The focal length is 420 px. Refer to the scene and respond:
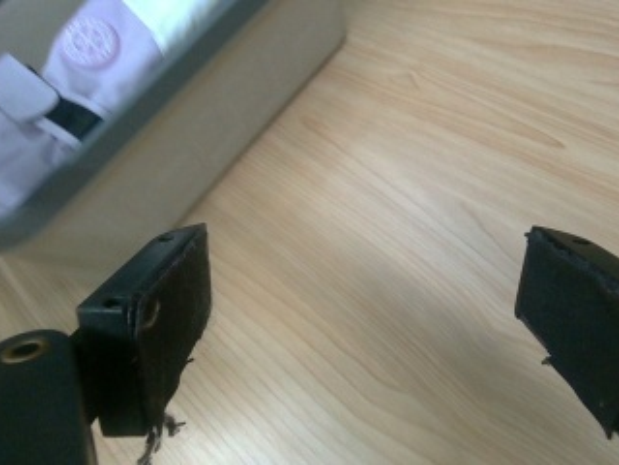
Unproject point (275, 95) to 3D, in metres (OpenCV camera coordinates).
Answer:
(-0.021, -0.087, 0.267)

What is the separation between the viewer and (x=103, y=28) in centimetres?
24.3

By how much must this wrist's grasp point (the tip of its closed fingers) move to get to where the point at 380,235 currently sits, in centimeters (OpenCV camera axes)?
(2.6, -0.5, 11.5)

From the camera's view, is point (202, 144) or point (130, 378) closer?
point (130, 378)

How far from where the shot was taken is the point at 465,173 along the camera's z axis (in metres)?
0.229

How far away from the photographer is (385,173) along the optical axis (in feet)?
0.795

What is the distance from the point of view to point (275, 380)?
0.209m

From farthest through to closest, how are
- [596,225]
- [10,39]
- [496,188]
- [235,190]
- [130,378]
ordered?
1. [10,39]
2. [235,190]
3. [496,188]
4. [596,225]
5. [130,378]

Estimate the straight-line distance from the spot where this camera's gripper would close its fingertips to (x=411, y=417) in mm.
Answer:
111

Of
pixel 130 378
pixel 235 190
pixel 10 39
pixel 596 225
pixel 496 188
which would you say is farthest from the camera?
pixel 10 39

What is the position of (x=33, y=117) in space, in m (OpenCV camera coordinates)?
(-0.144, -0.060, 0.223)

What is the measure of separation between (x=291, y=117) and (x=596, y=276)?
0.232 m

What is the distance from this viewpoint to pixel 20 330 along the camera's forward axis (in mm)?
262

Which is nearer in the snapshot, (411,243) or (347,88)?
(411,243)

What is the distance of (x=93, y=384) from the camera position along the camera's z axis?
6.7cm

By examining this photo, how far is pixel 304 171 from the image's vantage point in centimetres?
25.8

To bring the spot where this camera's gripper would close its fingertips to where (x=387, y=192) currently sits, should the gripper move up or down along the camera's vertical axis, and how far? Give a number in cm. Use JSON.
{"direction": "up", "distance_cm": 2.9}

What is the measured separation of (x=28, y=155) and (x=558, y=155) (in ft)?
0.895

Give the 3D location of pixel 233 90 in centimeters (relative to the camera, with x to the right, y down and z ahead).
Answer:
(-4.2, -7.9, 23.6)

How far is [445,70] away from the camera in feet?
0.861

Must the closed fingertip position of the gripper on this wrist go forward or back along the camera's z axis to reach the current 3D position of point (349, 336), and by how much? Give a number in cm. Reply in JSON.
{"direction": "forward", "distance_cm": 9.6}

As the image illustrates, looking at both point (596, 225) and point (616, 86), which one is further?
point (616, 86)

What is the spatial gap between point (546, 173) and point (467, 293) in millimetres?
79

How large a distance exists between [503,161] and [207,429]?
0.207 m

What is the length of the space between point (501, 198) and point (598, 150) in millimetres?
56

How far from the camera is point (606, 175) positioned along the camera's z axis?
0.207m

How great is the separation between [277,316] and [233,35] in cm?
14.6
